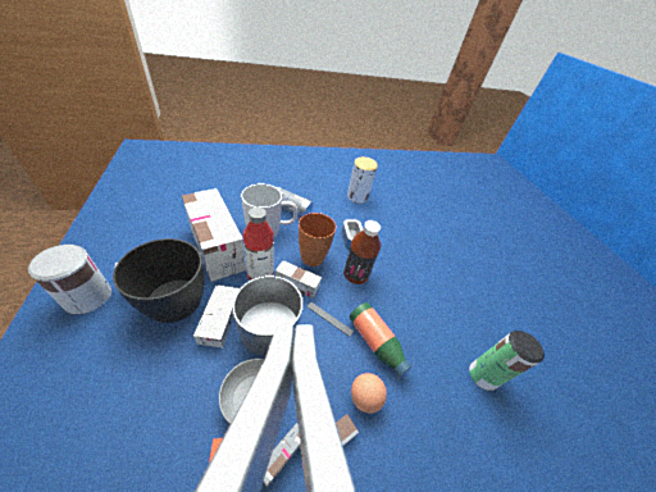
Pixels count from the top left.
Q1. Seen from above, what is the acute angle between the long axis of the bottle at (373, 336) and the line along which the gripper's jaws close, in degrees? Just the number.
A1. 58

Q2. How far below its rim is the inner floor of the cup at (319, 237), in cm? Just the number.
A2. 10.2

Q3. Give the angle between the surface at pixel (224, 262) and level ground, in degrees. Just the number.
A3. 90

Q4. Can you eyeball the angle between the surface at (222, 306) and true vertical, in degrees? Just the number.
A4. 90

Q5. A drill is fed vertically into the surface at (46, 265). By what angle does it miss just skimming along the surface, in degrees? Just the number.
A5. 90

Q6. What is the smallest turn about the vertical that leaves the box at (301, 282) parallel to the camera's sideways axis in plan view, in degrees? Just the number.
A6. 24

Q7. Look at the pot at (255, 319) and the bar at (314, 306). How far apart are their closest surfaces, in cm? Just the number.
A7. 3.2

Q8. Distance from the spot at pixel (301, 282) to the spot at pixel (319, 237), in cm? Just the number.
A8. 9.9

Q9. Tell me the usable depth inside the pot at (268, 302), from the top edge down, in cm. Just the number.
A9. 8.2

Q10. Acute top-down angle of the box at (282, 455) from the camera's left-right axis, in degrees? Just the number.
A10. 49

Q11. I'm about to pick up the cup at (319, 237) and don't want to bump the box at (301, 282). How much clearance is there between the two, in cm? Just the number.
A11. 3.8

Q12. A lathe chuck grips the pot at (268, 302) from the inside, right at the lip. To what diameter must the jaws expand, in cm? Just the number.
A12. 11.2

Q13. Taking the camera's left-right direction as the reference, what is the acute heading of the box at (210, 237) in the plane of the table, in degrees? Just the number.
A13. 59

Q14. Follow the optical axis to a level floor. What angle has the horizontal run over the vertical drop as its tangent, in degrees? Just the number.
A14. 45

